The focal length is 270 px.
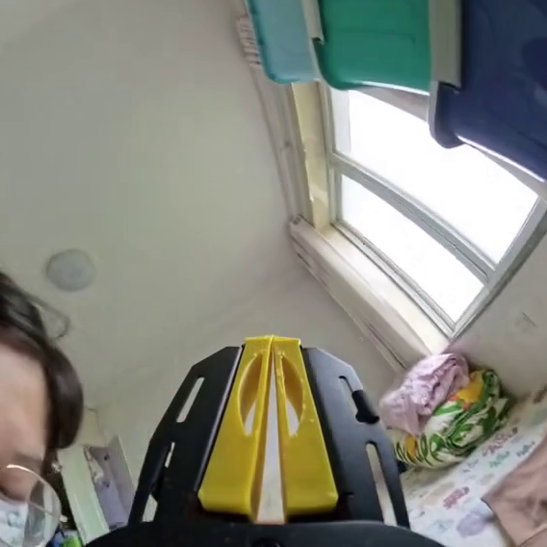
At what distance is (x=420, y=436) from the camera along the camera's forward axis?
212.5cm

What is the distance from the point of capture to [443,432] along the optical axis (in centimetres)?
193.1

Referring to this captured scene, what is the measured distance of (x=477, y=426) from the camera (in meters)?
1.86

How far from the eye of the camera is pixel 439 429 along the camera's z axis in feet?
6.48
